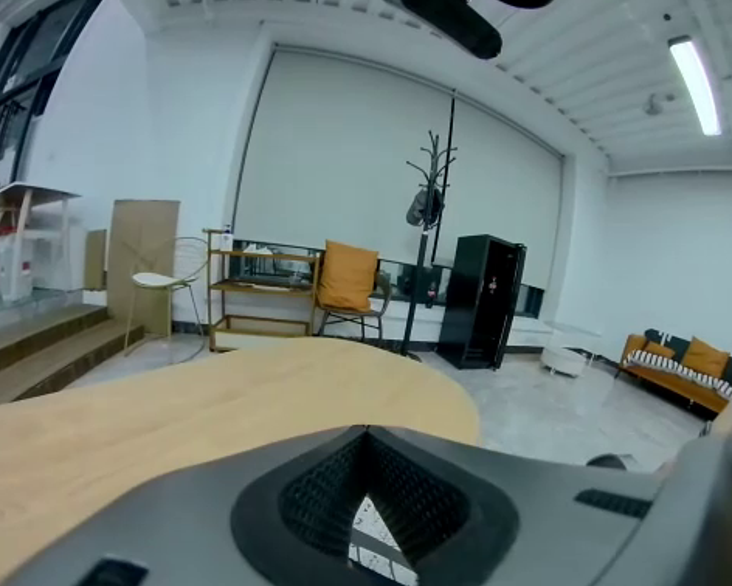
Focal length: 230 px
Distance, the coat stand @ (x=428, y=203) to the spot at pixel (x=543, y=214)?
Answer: About 1.96 meters.
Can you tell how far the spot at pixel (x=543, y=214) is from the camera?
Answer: Approximately 2.50 meters.
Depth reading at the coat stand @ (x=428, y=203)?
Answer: 1.69 meters from the camera.
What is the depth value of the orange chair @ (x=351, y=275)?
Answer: Somewhere near 1.69 meters.
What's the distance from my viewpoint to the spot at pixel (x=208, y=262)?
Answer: Somewhere near 1.31 meters.
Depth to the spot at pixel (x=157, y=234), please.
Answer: Estimated at 1.44 meters.
